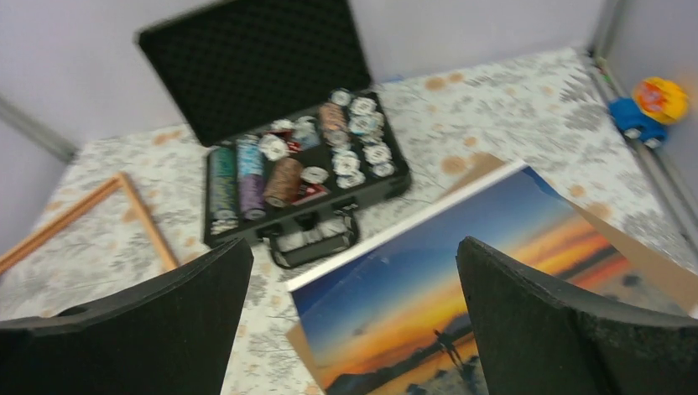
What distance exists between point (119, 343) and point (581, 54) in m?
0.795

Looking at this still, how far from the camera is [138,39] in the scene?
1.820ft

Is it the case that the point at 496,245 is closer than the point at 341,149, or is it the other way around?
the point at 496,245

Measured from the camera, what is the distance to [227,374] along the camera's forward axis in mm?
480

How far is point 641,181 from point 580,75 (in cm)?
23.0

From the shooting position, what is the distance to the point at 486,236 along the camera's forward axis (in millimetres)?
488

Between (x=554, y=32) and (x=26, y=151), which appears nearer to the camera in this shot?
(x=554, y=32)

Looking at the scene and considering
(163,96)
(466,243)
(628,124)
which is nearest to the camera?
(466,243)

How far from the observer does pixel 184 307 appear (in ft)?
0.304

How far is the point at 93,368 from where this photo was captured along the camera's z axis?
2.42 inches

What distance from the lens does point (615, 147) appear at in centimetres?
51.7

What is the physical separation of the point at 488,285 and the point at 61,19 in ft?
2.728

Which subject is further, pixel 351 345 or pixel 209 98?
pixel 209 98

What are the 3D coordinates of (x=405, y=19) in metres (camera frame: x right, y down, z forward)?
(0.099, -0.309, 0.630)

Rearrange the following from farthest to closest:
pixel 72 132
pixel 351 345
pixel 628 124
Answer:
pixel 72 132
pixel 628 124
pixel 351 345

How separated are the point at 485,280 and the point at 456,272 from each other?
375 millimetres

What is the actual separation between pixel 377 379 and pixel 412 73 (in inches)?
21.86

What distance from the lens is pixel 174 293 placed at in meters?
0.089

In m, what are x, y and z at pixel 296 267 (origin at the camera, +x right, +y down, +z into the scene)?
(-0.078, 0.106, 0.544)

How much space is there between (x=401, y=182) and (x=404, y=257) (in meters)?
0.108

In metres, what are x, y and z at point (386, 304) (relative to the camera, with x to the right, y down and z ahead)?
(0.049, 0.140, 0.473)

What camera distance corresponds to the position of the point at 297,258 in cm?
53.1

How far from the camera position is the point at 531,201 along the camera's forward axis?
498 millimetres
